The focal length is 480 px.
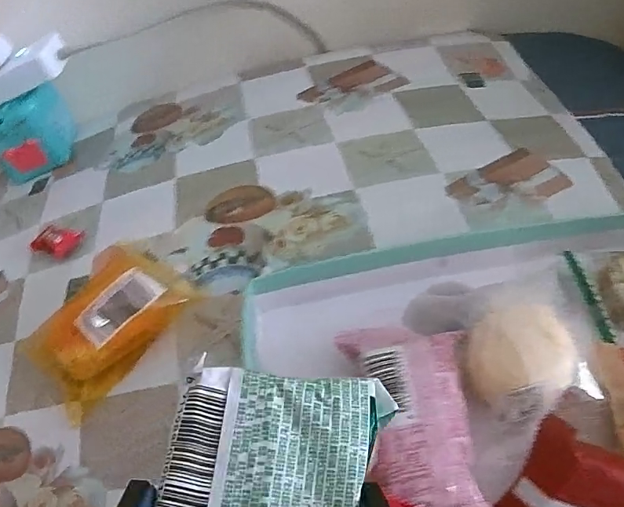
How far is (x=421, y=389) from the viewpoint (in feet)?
0.674

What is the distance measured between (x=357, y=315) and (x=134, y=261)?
5.37 inches

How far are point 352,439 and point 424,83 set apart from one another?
395mm

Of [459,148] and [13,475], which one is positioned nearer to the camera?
[13,475]

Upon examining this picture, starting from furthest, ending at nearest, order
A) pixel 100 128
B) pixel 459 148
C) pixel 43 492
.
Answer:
pixel 100 128, pixel 459 148, pixel 43 492

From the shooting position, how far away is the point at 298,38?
0.478 m

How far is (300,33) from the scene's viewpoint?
474 mm

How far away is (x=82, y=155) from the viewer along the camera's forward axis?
446 millimetres

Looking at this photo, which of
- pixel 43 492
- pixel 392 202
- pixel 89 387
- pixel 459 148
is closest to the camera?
pixel 43 492

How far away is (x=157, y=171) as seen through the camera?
0.399 meters

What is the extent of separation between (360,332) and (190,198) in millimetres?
190

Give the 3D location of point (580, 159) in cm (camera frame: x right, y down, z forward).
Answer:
(21.9, -8.7, 34.8)

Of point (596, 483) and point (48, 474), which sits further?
point (48, 474)

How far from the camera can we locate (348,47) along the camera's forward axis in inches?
19.49

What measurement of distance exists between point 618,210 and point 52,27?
51.7 cm

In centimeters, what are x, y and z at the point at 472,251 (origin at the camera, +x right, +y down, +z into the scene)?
(9.5, -0.4, 27.6)

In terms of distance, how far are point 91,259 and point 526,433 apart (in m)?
0.315

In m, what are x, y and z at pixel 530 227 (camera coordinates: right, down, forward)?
(0.133, -0.021, 0.273)

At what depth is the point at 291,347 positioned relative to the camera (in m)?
0.268

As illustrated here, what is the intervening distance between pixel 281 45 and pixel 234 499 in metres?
0.473

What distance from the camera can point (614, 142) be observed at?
1.191ft

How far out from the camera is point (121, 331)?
10.29 inches

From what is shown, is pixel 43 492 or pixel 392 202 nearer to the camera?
pixel 43 492
